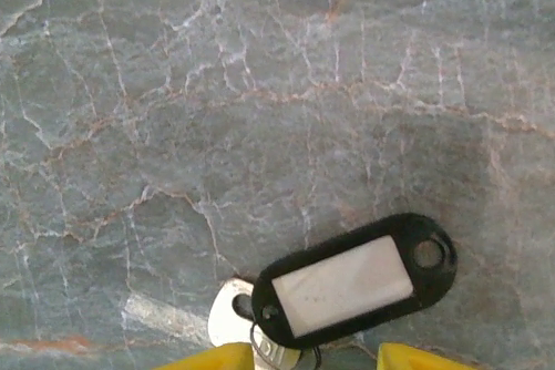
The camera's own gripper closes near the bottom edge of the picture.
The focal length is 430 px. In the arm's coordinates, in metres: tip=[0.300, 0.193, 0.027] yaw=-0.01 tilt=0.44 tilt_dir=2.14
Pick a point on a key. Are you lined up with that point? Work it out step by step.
Key: pixel (228, 318)
Going straight down, the gripper lands at: (324, 349)
Gap right in the image: about -0.025 m
Gap up in the image: about 0.005 m
Image right, in the arm's axes = (cos(yaw), sin(yaw)) = (cos(-0.01), sin(-0.01)) = (1.000, -0.010)
Image up, in the arm's axes = (-sin(yaw), cos(yaw)) = (0.010, 1.000)
Move = gap right * image right + gap up * image up = -0.025 * (1.000, -0.010) + 0.005 * (0.010, 1.000) = (-0.025, 0.005) m
Goal = tip + move = (0.300, 0.193) + (-0.025, 0.005) = (0.275, 0.198) m
Length of the move = sqrt((-0.025)^2 + 0.005^2) = 0.025 m
Lined up (within 0.02 m)? 0.025 >= 0.02, so no
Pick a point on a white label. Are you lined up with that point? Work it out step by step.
White label: pixel (347, 284)
Going straight down, the gripper lands at: (324, 349)
Gap right in the image: about 0.006 m
Gap up in the image: about 0.016 m
Image right, in the arm's axes = (cos(yaw), sin(yaw)) = (cos(-0.01), sin(-0.01)) = (1.000, -0.010)
Image up, in the arm's axes = (-sin(yaw), cos(yaw)) = (0.010, 1.000)
Move = gap right * image right + gap up * image up = 0.006 * (1.000, -0.010) + 0.016 * (0.010, 1.000) = (0.006, 0.016) m
Goal = tip + move = (0.300, 0.193) + (0.006, 0.016) = (0.306, 0.209) m
Length of the move = sqrt(0.006^2 + 0.016^2) = 0.017 m
Lined up (within 0.02 m)? 0.017 < 0.02, so yes
